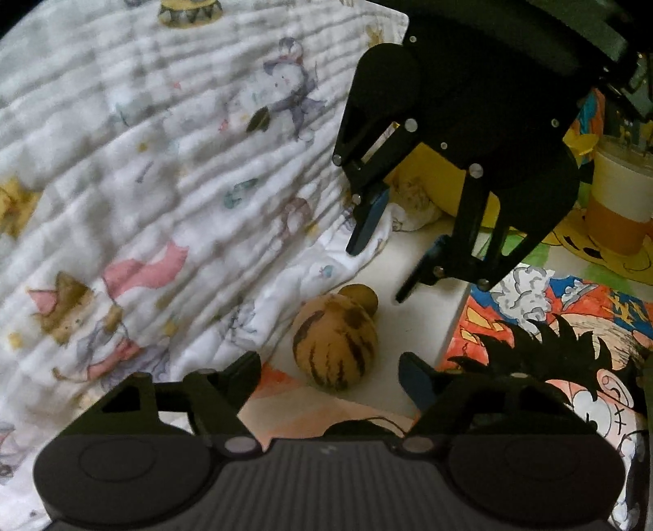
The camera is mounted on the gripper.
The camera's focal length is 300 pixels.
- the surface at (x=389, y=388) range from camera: 6.4 in
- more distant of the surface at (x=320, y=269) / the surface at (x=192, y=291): the surface at (x=320, y=269)
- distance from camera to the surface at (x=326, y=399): 6.4 in
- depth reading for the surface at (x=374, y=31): 7.7 in
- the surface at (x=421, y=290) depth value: 8.7 in
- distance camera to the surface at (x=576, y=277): 7.5 in
